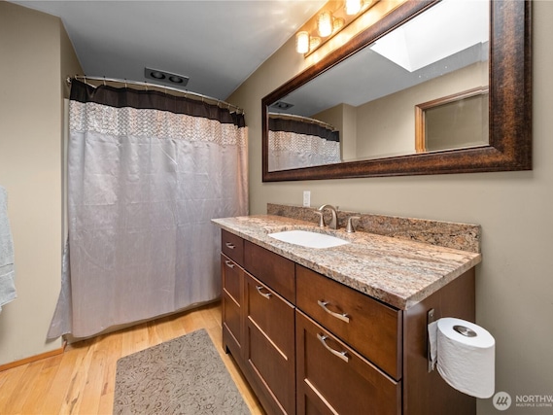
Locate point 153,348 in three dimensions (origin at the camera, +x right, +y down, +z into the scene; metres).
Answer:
(-0.90, 1.02, 1.61)

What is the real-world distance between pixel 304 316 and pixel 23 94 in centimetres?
210

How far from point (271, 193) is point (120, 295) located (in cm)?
146

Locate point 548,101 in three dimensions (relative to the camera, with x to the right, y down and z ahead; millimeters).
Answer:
(825, -322, 708)

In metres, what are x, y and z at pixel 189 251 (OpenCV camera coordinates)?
(-0.80, 0.40, 2.03)

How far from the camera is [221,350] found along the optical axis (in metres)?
1.61

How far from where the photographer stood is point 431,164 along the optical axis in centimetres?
96

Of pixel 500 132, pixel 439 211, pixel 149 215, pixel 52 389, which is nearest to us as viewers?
pixel 500 132

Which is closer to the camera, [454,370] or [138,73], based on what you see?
[454,370]

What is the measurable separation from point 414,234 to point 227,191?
163cm

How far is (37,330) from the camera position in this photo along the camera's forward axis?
1451mm

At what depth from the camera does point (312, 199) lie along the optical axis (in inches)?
62.8

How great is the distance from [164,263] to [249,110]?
1640 mm

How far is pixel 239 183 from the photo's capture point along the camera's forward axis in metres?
2.28

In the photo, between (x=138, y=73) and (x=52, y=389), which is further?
(x=138, y=73)

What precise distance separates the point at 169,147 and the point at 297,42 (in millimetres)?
1245

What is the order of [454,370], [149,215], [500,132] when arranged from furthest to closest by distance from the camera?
[149,215], [500,132], [454,370]

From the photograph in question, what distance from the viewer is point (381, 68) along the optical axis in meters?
1.17

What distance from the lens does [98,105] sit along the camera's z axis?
5.28 feet

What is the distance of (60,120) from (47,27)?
0.58 metres

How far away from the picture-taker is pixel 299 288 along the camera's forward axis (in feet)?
2.74

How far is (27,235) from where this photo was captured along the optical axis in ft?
4.61

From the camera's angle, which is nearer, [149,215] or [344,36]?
[344,36]
